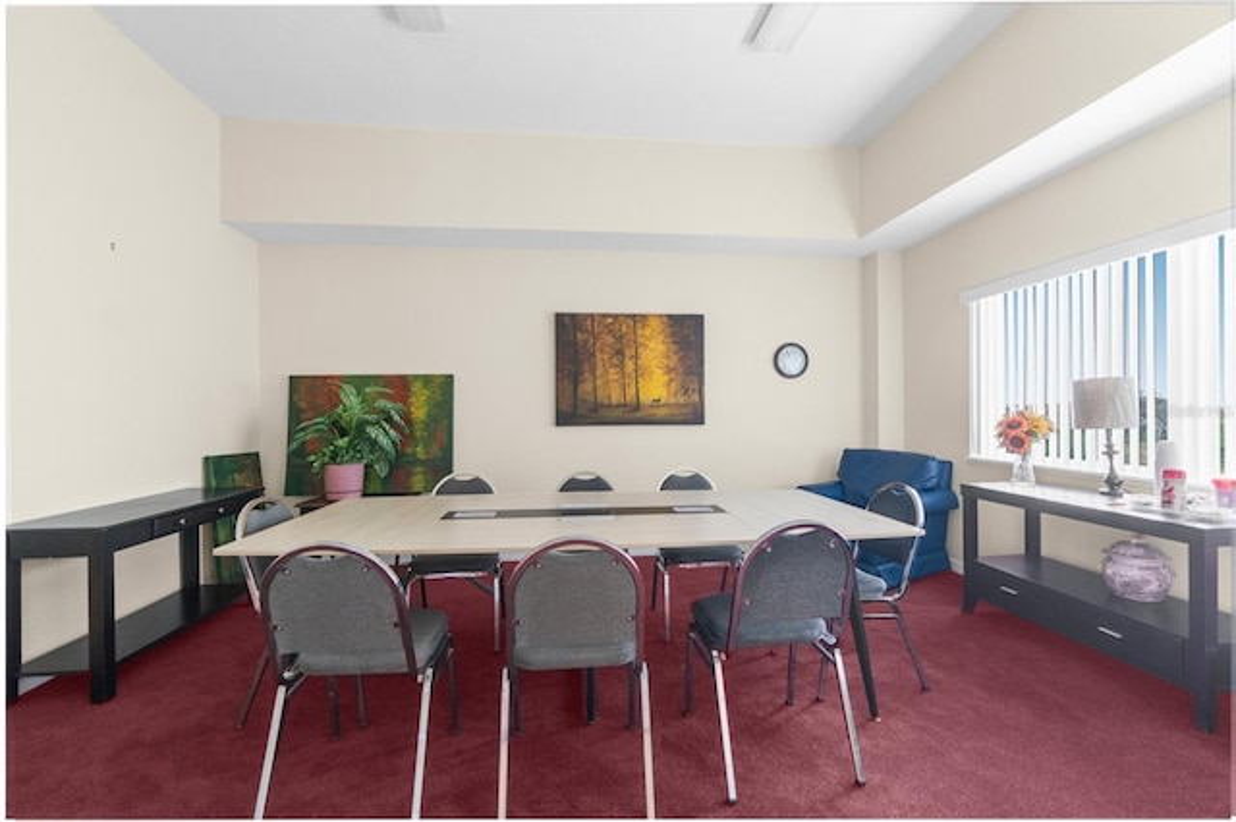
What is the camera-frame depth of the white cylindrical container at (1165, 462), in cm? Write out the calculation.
Opposite edges: (1162, 440), (1161, 493)
Physical span across the line of sight ≈ 26.3 cm
Span in the image = √((1162 − 1161)² + (493 − 440)²) = 53 px
Focal length ≈ 540 px
Distance from the camera = focal length × physical span ÷ span in the image = 540 × 26.3 ÷ 53 = 268.0 cm
